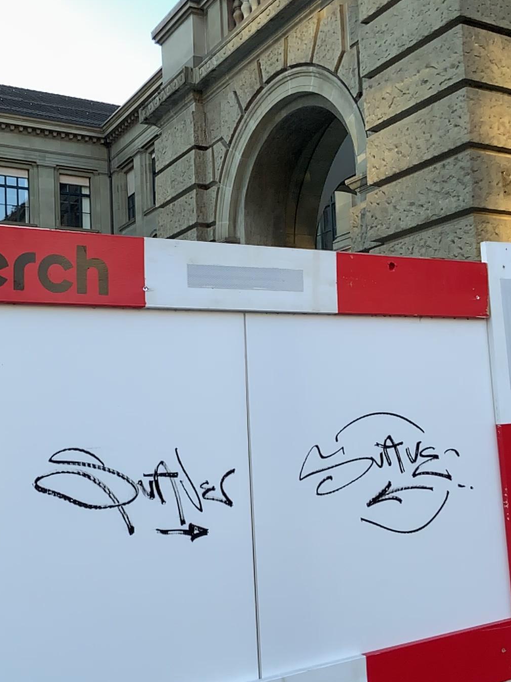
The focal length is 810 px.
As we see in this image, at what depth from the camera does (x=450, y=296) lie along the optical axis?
6.98 ft

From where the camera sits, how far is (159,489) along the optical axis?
166 cm

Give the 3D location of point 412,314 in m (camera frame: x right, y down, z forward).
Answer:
(0.40, -0.07, 2.06)

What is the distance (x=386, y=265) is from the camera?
6.60 ft

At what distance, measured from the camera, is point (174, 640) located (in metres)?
1.65

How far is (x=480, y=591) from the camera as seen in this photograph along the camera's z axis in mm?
2093

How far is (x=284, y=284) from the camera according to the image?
72.6 inches

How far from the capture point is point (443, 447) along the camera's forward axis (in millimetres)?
2078

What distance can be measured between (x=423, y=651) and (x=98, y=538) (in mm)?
880

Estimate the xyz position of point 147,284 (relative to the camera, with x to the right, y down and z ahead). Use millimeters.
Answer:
(-226, -118, 1682)

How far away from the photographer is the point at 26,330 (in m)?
1.55

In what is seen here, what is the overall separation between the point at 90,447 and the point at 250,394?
0.39 m

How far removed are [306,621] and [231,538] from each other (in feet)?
0.90

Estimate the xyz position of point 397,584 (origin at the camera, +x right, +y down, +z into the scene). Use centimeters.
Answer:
(34, 59, 196)

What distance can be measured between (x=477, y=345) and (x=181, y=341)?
883 mm

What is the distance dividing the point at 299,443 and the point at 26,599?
69 centimetres

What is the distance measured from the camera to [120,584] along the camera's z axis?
1.60 meters
